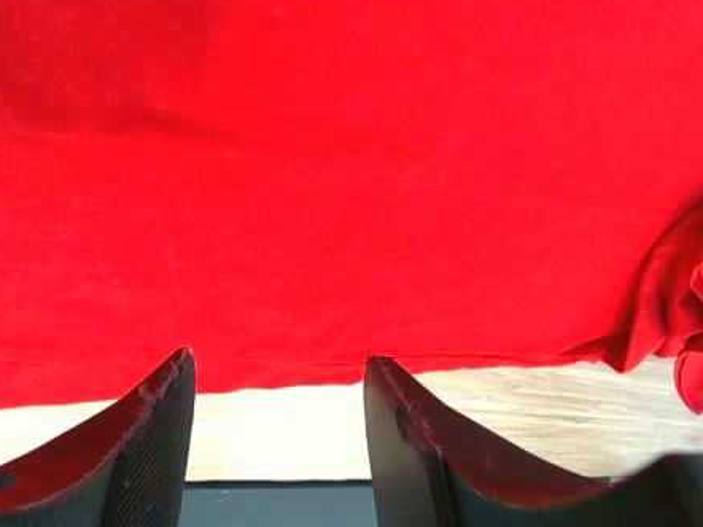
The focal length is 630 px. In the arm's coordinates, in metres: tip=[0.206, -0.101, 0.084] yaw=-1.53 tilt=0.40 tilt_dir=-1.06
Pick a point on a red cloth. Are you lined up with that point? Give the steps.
Red cloth: pixel (287, 140)
Where the gripper would land: (203, 206)
Gap right in the picture ≈ 0.029 m
Gap up in the picture ≈ 0.018 m
Picture right, in the arm's axes = (cos(yaw), sin(yaw)) = (cos(-1.53), sin(-1.53)) = (0.041, -0.999)
Picture up, in the arm's axes = (-sin(yaw), cos(yaw)) = (0.999, 0.041)
Move = gap right · picture right + gap up · picture up = 0.029 · (0.041, -0.999) + 0.018 · (0.999, 0.041) = (0.019, -0.028) m
New position = tip + move = (0.206, -0.101) + (0.019, -0.028) = (0.225, -0.129) m
Distance to move = √(0.019² + (-0.028)²) = 0.034 m
Lined up (within 0.02 m)? 0.034 ≥ 0.02, so no
